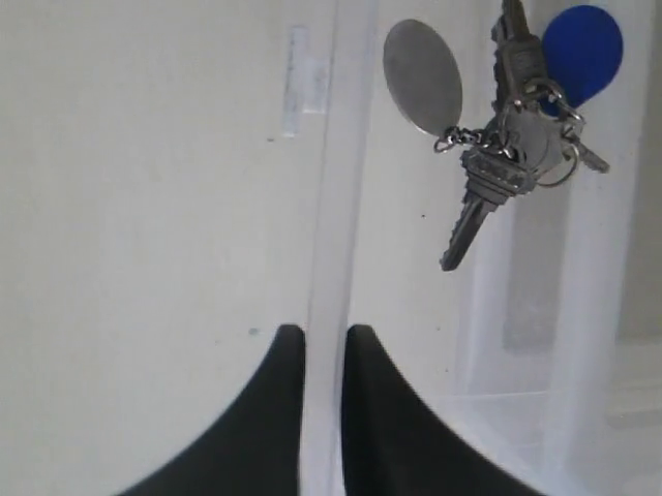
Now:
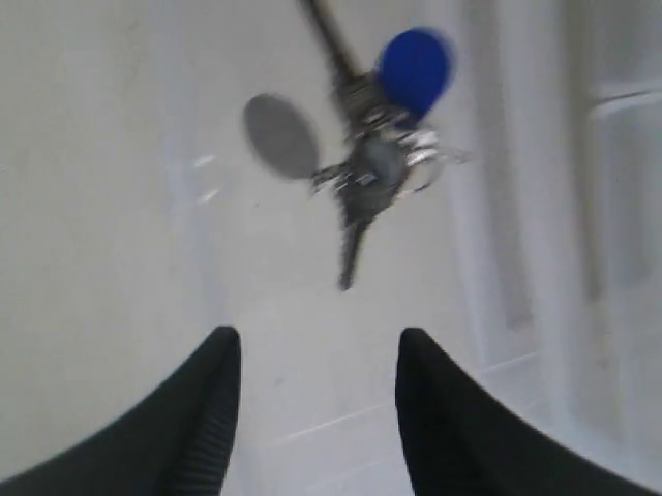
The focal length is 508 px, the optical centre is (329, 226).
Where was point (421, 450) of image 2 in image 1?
on the gripper
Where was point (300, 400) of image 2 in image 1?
[250, 366]
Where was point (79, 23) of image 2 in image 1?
out of view
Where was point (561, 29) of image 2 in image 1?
[644, 50]
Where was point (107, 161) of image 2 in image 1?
[106, 37]
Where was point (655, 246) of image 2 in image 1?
out of view
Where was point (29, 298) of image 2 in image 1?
out of view
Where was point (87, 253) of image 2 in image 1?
[54, 138]
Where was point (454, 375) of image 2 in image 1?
on the gripper
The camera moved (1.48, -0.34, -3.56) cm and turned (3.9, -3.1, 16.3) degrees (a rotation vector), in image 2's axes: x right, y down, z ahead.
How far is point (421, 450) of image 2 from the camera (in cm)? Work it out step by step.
Match in image 1: it moves with the camera, so can't triangulate
Depth ≈ 9.8 cm
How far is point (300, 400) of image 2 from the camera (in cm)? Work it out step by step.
Match in image 1: (250, 366)
Lens distortion: small
With the camera's turn undone = (250, 366) rotated by (-3.9, 3.1, -16.3) degrees = (324, 416)
Shift in x = 324 - 300 = 24 px
Pixels from centre = 324 - 329 = -5 px
Depth = (focal length * move right - pixels from centre * move ahead) / shift = (508 * 1.48 - (-5) * (-3.56)) / 24 = (751.84 - 17.8) / 24 = 734.04 / 24 = 30.6 cm
